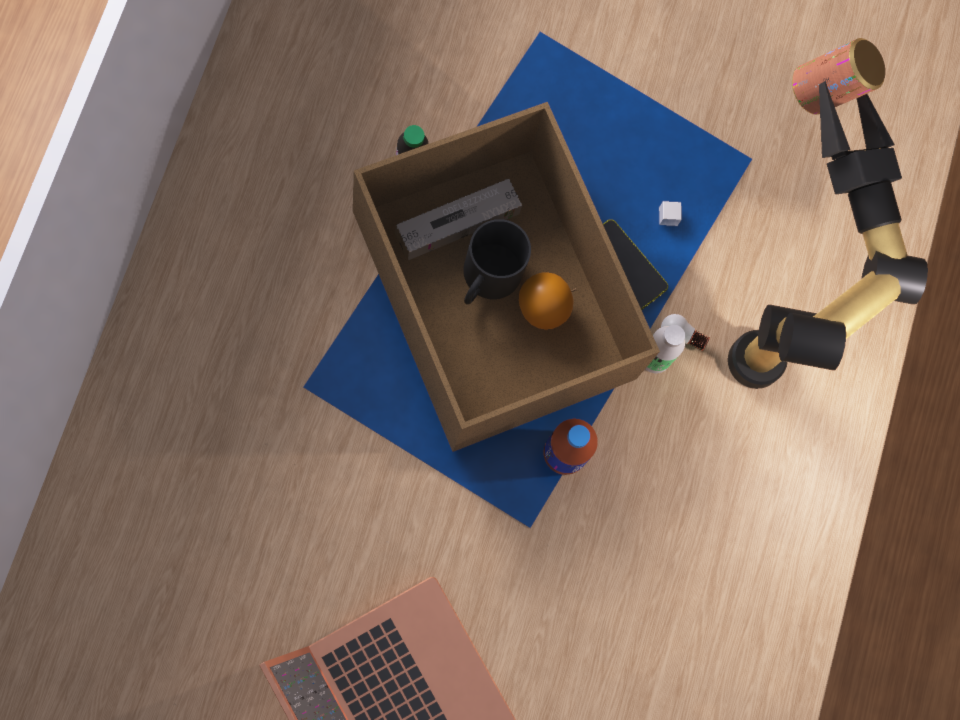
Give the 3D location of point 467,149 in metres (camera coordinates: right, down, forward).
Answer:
(-0.018, -0.309, 2.200)

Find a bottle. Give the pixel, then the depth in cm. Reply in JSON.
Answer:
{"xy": [667, 347], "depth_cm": 215.5}

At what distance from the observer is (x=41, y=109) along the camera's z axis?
312.2 cm

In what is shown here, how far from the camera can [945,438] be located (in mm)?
3131

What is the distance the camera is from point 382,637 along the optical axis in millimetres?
2121

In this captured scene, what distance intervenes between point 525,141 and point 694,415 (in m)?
0.486

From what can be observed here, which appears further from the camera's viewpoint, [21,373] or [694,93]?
[694,93]

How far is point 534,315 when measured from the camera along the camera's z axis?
2197 mm

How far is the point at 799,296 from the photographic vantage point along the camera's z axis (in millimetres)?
2316

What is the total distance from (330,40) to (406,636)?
92.8 centimetres

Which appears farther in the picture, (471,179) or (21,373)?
(471,179)

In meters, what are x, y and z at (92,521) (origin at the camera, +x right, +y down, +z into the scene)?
(-0.551, 0.230, 2.134)

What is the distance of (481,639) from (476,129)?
0.730m

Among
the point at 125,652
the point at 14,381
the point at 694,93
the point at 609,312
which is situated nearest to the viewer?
the point at 14,381

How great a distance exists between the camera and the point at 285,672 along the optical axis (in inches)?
77.57

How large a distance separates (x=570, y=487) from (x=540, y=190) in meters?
0.463

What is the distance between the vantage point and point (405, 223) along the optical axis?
2.236 metres

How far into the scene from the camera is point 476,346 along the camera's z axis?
2.243m
